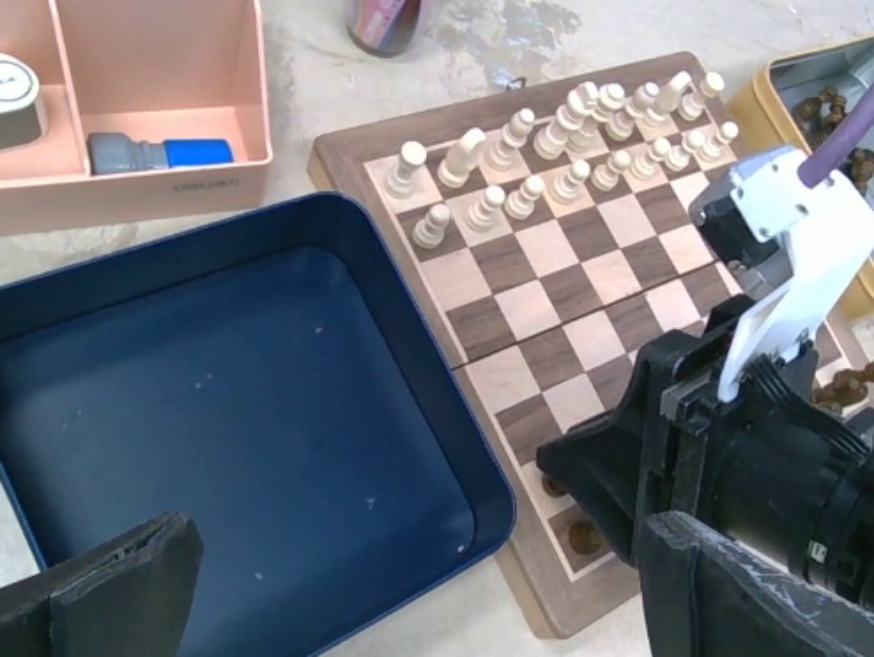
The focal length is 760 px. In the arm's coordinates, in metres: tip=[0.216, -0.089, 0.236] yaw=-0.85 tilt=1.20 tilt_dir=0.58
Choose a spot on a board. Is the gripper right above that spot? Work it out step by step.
Board: pixel (547, 291)
Where the gripper would land: (282, 610)
Offset right in the picture ≈ 0.126 m
Offset up in the picture ≈ 0.171 m
Picture right, in the arm's axes = (cos(yaw), sin(yaw)) = (cos(-0.85), sin(-0.85)) = (0.660, -0.751)
Picture up, in the arm's axes = (-sin(yaw), cos(yaw)) = (0.751, 0.660)
Move = offset right × picture right + offset up × picture up = 0.126 × (0.660, -0.751) + 0.171 × (0.751, 0.660) = (0.212, 0.018) m
Target = tip + move = (0.216, -0.089) + (0.212, 0.018) = (0.428, -0.071) m
Length of the move = √(0.212² + 0.018²) = 0.213 m
Lined up (within 0.02 m)? 0.213 ≥ 0.02, so no
